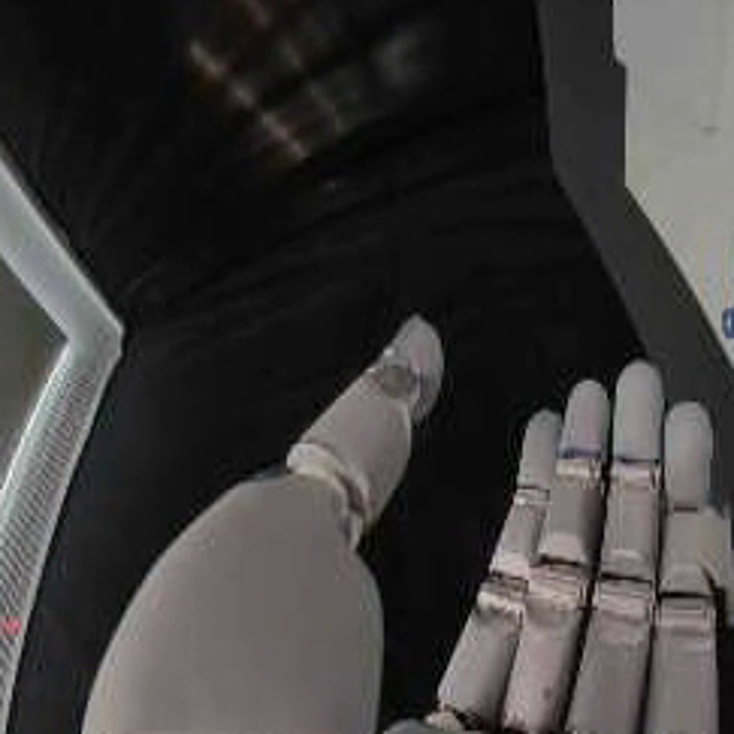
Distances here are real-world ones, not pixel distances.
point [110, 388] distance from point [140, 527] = 0.806 m.
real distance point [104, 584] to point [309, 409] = 0.811 m.
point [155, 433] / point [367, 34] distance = 1.103 m.
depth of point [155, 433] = 1.259 m.
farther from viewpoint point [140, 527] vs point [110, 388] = Point [110, 388].
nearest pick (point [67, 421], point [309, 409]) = Point [309, 409].
